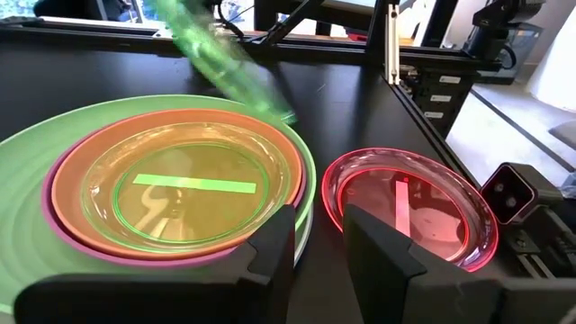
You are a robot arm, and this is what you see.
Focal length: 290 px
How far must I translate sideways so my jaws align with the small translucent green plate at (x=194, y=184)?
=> left 9.6 cm
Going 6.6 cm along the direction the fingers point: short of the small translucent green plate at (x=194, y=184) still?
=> yes
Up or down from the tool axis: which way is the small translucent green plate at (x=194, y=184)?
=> down
